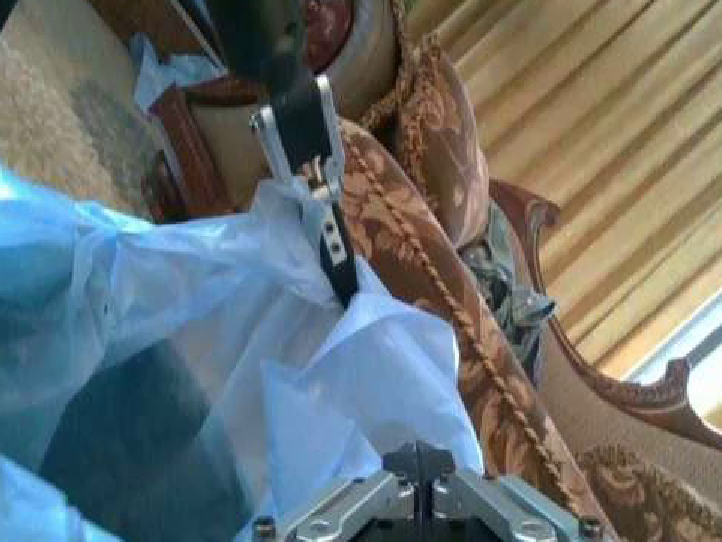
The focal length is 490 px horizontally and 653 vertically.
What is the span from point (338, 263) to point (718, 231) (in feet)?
7.917

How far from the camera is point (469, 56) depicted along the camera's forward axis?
8.523ft

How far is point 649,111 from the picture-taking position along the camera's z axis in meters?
2.269

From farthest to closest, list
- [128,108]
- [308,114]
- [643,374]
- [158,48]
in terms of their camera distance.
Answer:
[643,374] > [158,48] > [128,108] > [308,114]

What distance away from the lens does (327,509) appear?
0.138m

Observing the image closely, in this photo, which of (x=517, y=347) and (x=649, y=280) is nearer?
(x=517, y=347)

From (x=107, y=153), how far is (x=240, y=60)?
86.2 centimetres

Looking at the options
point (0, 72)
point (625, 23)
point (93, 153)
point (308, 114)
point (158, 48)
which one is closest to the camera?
point (308, 114)

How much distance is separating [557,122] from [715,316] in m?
0.974

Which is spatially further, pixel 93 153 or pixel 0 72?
pixel 93 153

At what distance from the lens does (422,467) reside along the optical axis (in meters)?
0.177

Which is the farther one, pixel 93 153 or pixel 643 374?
pixel 643 374

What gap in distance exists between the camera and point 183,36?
1.481m

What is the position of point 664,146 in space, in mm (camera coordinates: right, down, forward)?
(1414, -435, 2224)

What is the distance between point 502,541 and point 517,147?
2507 mm

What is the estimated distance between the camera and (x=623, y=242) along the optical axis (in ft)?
7.279

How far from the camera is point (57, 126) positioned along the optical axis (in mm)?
892

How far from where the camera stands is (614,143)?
7.551 feet

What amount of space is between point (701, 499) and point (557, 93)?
1.638 m

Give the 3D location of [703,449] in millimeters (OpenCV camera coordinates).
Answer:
(1098, 429, 1486)

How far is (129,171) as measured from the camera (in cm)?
105.5

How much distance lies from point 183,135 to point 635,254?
200.7cm

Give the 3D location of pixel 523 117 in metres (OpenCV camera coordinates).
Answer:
(0.826, -0.581, 2.475)
